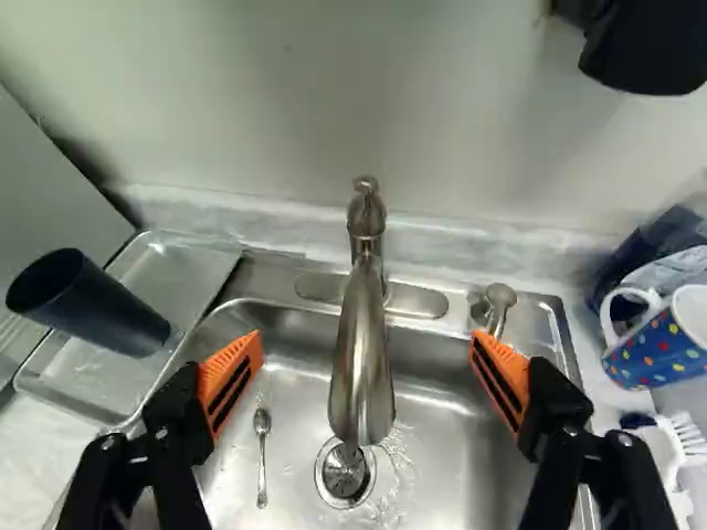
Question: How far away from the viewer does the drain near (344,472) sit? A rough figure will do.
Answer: 19 in

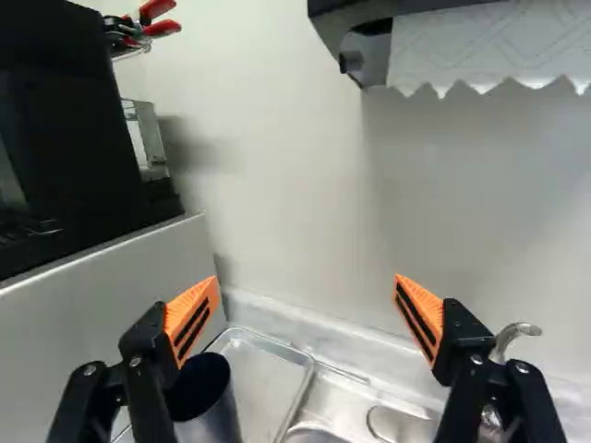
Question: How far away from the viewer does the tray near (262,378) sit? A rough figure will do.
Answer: 18 in

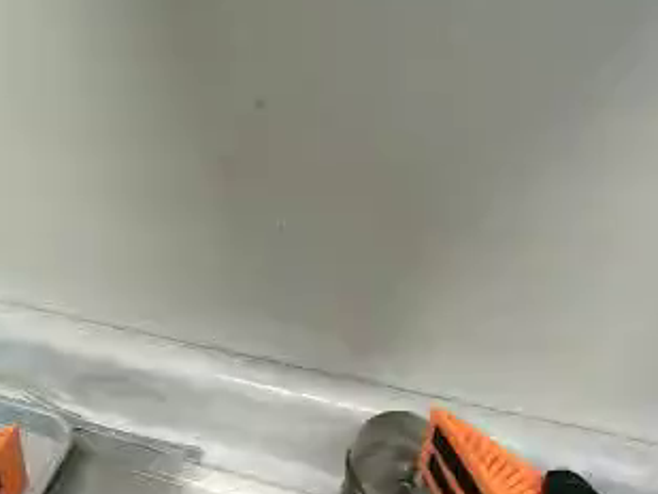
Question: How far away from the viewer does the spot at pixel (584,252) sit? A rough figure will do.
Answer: 12 in

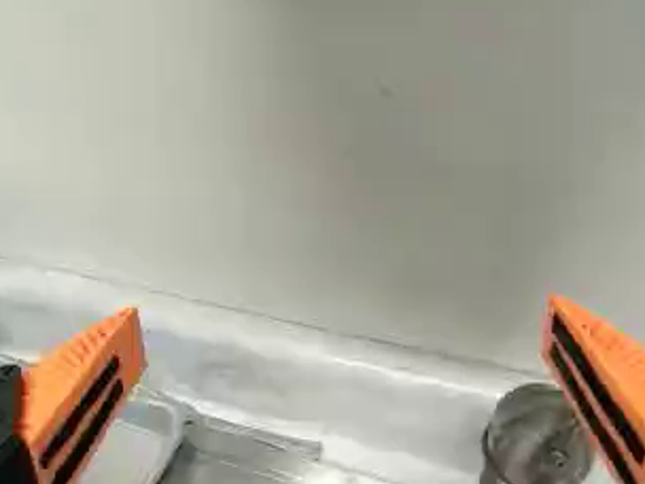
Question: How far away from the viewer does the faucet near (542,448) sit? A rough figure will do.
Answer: 9 in

